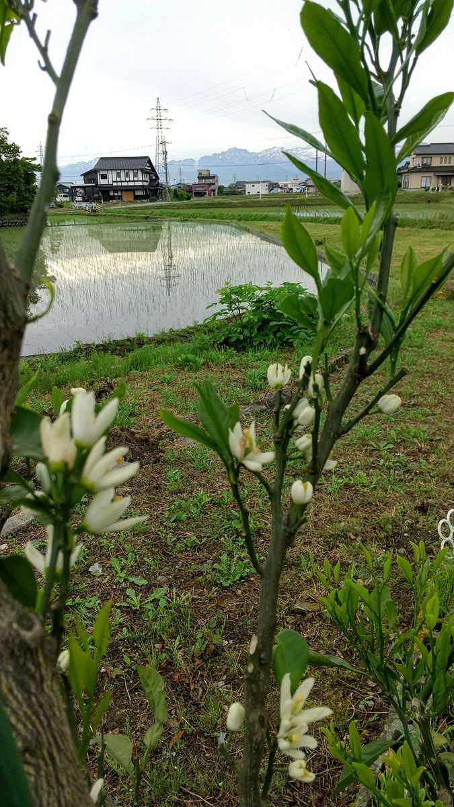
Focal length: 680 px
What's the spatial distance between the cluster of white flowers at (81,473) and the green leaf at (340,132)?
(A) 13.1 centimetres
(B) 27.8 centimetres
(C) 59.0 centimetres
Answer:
(B) 27.8 centimetres
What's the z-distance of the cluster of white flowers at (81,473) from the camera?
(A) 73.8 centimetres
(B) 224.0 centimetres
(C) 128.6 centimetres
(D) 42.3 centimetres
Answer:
(D) 42.3 centimetres
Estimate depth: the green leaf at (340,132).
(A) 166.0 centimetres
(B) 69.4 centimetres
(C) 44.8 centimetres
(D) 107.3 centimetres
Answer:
(C) 44.8 centimetres
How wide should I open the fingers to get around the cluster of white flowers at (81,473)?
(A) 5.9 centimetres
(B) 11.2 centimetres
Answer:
(A) 5.9 centimetres
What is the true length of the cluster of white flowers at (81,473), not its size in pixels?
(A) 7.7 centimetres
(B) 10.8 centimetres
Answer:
(B) 10.8 centimetres
